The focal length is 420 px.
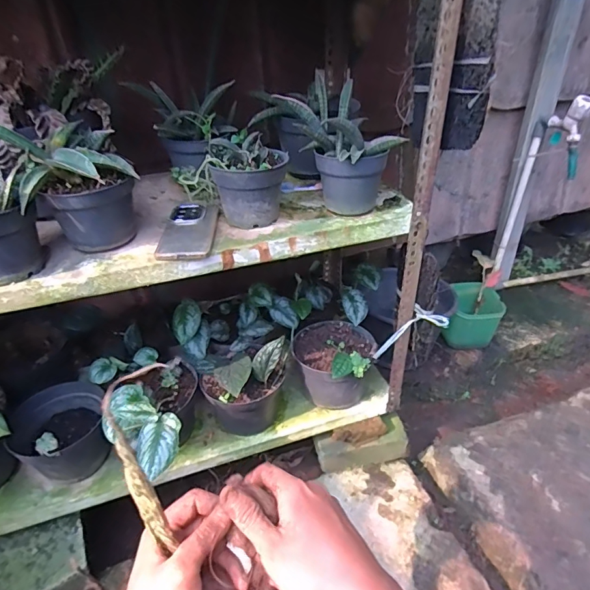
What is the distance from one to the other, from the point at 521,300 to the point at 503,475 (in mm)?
740

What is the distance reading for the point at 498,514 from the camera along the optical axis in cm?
89.3

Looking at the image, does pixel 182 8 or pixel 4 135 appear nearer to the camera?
pixel 4 135

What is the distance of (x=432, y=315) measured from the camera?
2.572 ft

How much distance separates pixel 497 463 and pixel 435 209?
0.758m

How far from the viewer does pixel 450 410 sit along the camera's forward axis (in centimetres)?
125.7

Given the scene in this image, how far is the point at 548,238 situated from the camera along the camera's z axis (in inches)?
69.06

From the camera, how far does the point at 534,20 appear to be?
1.095 m

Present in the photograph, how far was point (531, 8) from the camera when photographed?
108.7 centimetres

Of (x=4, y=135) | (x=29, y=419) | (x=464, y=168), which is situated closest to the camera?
(x=4, y=135)

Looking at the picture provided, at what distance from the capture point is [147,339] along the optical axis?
1.030m

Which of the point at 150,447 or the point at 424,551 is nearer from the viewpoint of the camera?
the point at 150,447

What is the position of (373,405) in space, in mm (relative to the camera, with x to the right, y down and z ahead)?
(177, 249, 953)

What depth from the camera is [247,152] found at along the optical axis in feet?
2.144

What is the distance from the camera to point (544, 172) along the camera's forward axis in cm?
138.0

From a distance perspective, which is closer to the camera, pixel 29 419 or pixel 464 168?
pixel 29 419

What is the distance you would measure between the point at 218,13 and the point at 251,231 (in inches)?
21.28

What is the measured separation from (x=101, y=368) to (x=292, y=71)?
2.487 ft

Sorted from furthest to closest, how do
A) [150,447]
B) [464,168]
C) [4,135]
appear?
[464,168] → [150,447] → [4,135]

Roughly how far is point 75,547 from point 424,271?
835 millimetres

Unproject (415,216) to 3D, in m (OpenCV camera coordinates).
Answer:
(0.200, -0.130, 0.697)

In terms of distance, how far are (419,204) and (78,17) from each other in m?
0.761

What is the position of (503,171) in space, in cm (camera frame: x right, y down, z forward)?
(65.4, -38.7, 132.2)
